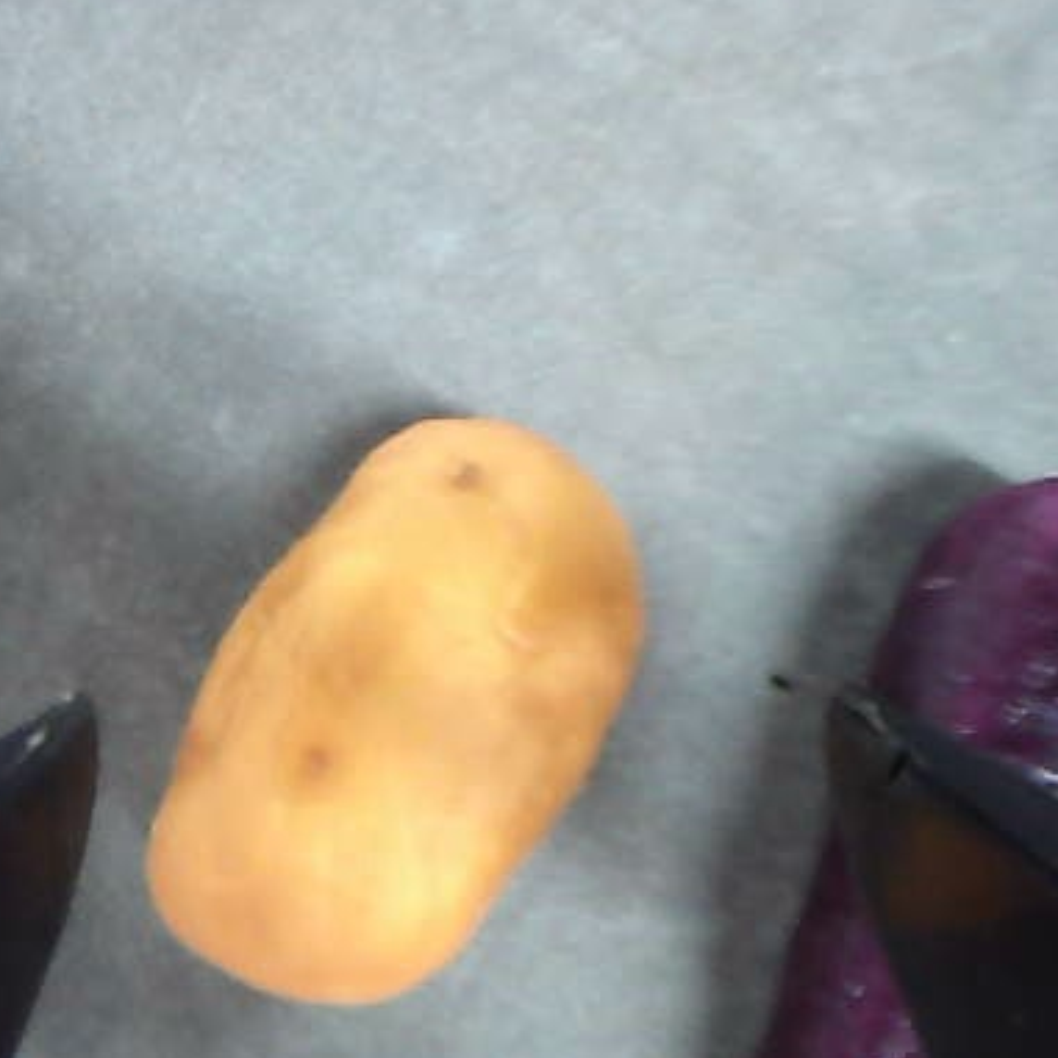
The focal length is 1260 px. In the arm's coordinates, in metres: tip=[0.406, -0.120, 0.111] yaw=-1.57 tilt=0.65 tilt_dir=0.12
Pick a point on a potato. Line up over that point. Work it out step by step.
Potato: pixel (404, 712)
Spot straight below the gripper: (494, 762)
Gap right in the image ≈ -0.012 m
Gap up in the image ≈ 0.006 m
Image right, in the arm's axes = (cos(yaw), sin(yaw)) = (cos(-1.57), sin(-1.57)) = (0.001, -1.000)
Image up, in the arm's axes = (-sin(yaw), cos(yaw)) = (1.000, 0.001)
Move = gap right × image right + gap up × image up = -0.012 × (0.001, -1.000) + 0.006 × (1.000, 0.001) = (0.006, 0.012) m
Target = tip + move = (0.406, -0.120) + (0.006, 0.012) = (0.412, -0.108) m
Distance to move = √(0.006² + 0.012²) = 0.013 m
Lined up already (within 0.02 m)? 0.013 < 0.02, so yes
